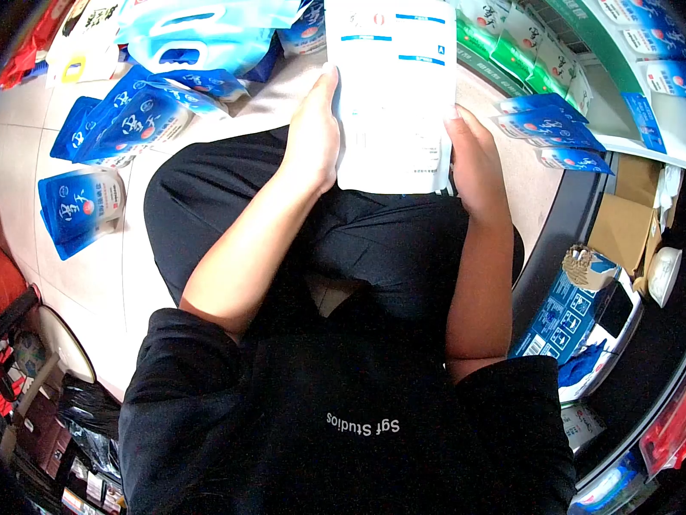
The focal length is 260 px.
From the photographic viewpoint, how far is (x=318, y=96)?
0.18 metres

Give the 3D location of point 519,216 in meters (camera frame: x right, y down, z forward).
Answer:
(0.424, -0.103, 0.529)

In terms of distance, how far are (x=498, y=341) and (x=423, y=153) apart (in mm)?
234

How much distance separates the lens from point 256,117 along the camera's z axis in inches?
15.94

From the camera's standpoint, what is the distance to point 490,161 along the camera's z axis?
0.648 ft

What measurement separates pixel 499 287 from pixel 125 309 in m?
0.80

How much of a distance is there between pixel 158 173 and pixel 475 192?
0.34 metres

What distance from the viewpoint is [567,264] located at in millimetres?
376

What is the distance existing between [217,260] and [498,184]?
0.908ft

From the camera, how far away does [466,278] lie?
272 millimetres

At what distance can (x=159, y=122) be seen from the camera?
12.16 inches

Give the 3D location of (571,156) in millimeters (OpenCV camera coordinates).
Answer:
(487, -225, 373)

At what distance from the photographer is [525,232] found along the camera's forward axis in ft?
1.78

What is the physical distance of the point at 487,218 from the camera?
220 mm

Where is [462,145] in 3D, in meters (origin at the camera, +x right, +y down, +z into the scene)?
(0.102, -0.098, 0.196)

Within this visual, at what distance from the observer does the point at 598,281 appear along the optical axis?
290 mm
